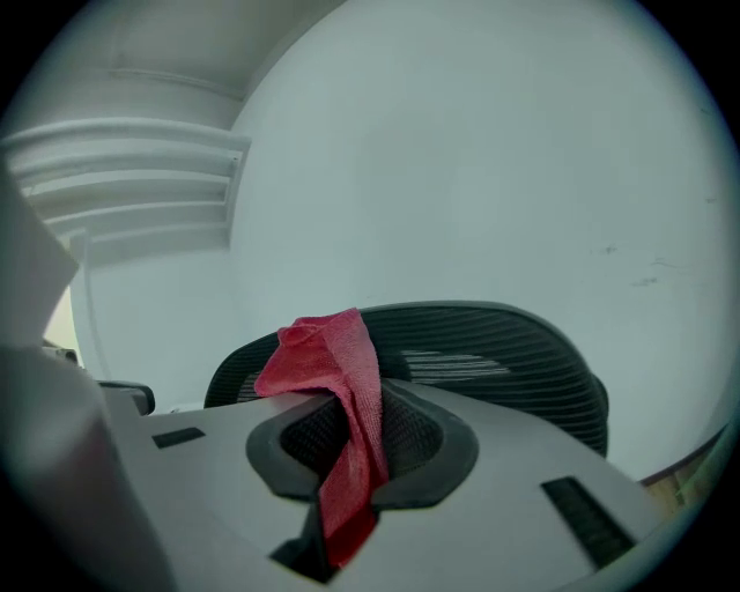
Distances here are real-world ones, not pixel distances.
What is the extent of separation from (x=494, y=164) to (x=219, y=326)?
139.2 centimetres

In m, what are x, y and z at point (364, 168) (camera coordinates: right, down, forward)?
(-0.014, -0.321, 0.392)

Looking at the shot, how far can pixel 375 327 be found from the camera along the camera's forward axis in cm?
13.3

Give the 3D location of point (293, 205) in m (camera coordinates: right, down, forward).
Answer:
(-0.272, -0.311, 0.549)

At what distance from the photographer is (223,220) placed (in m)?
0.962

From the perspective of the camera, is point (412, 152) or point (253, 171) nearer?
point (412, 152)

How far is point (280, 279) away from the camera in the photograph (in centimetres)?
66.8

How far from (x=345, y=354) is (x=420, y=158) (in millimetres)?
420

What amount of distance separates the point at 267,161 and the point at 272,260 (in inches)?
18.10

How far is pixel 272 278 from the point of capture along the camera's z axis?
2.293 ft

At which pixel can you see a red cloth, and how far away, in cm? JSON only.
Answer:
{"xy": [335, 370], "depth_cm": 9.2}

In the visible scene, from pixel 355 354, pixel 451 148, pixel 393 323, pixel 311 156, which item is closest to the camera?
pixel 355 354

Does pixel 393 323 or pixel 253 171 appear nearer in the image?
pixel 393 323

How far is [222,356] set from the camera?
832 millimetres

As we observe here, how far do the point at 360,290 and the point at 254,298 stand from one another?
0.679 meters

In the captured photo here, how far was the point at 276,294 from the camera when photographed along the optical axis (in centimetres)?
70.2

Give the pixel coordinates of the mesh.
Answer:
(509, 348)

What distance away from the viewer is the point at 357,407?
0.285ft

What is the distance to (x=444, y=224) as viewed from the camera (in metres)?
0.334
